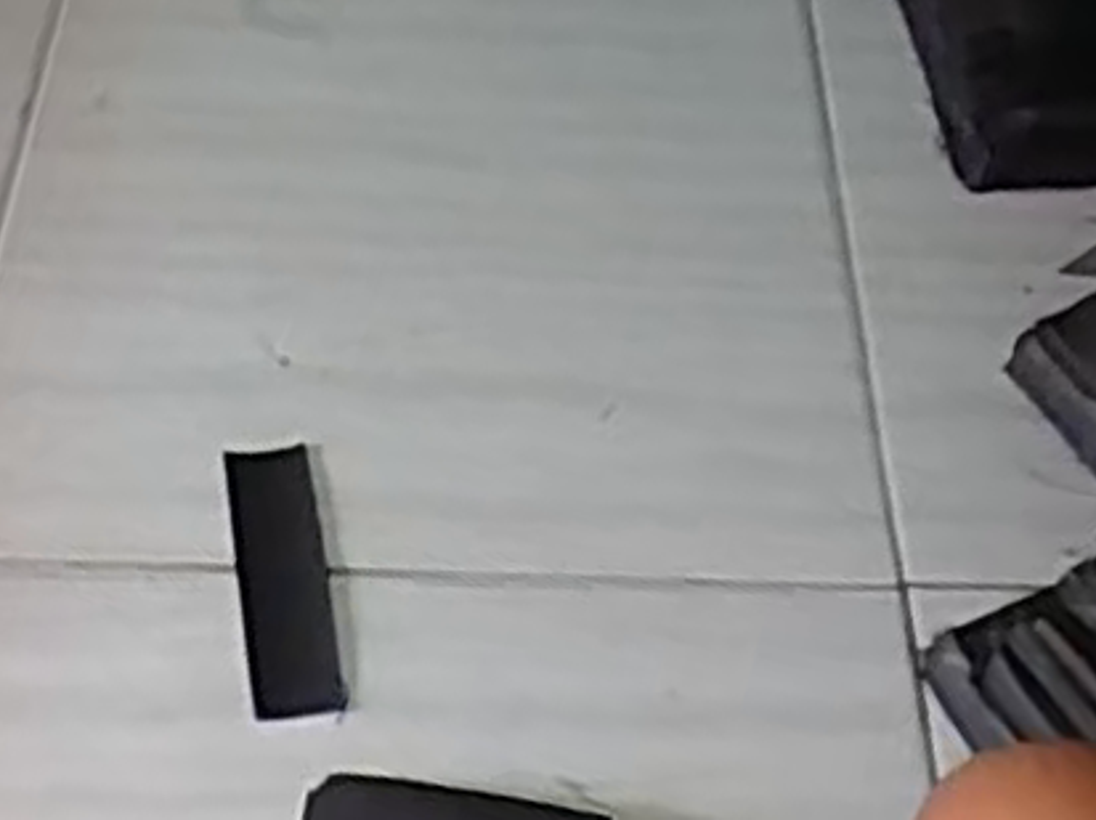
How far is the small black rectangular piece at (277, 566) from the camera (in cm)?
68.9
